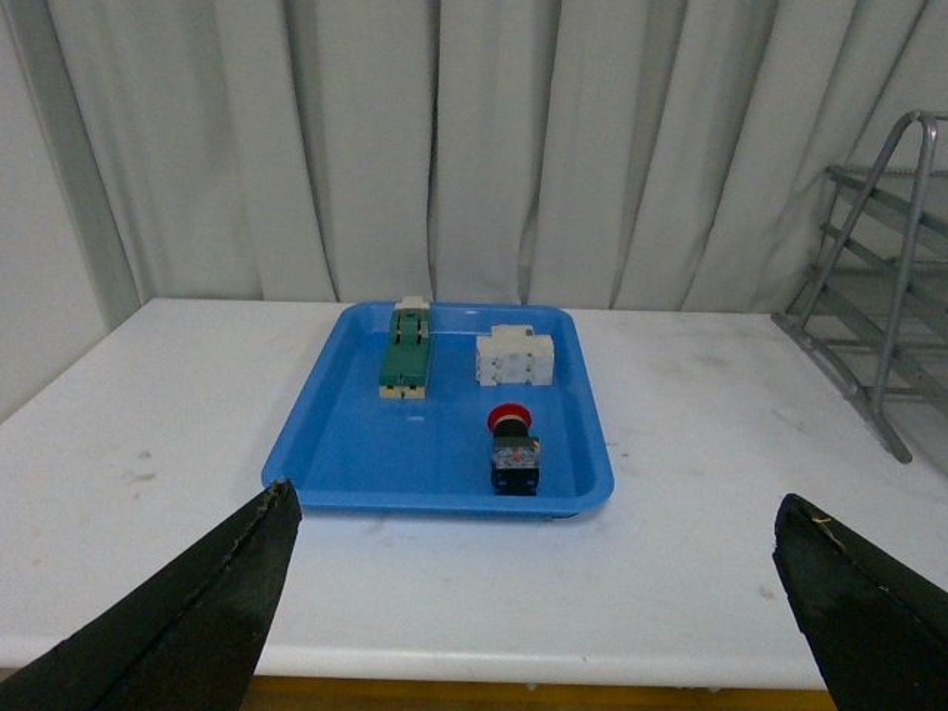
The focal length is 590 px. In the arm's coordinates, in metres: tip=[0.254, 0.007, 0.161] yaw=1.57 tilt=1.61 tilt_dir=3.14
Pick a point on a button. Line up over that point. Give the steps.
Button: at (516, 449)
Going straight down, the gripper lands: below the image
Gap right in the image ≈ 0.030 m
Gap up in the image ≈ 0.296 m
Image right, in the arm's axes = (cos(yaw), sin(yaw)) = (cos(1.57), sin(1.57)) = (0.001, 1.000)
Image up, in the arm's axes = (-sin(yaw), cos(yaw)) = (-1.000, 0.001)
Move = gap right × image right + gap up × image up = 0.030 × (0.001, 1.000) + 0.296 × (-1.000, 0.001) = (-0.296, 0.030) m
New position = tip + move = (0.254, 0.007) + (-0.296, 0.030) = (-0.042, 0.037) m
Distance to move = √((-0.296)² + 0.030²) = 0.298 m
Lined up already (within 0.02 m)? 0.298 ≥ 0.02, so no
